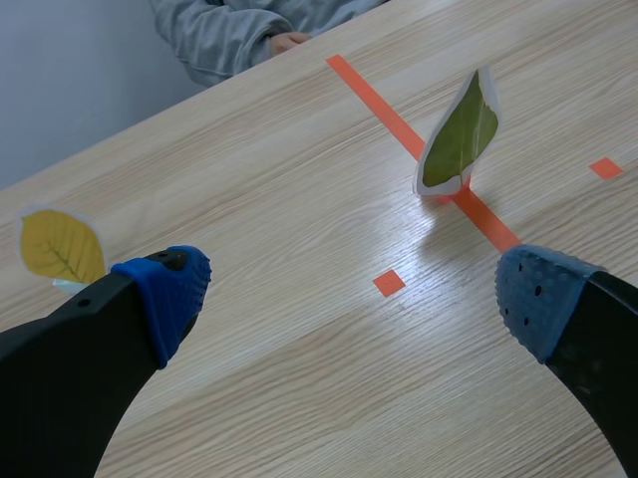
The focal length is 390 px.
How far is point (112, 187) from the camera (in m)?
0.480
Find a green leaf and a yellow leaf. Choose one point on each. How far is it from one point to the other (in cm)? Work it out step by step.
Green leaf: at (461, 133), depth: about 29.3 cm
Yellow leaf: at (63, 248), depth: about 33.8 cm
Difference across the image: about 34.1 cm
Depth difference = 33.8 - 29.3 = 4.5 cm
Distance = sqrt(difference across the image^2 + depth difference^2) = sqrt(34.1^2 + 4.5^2) = 34.4 cm
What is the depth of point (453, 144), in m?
0.297
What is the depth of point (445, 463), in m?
0.254
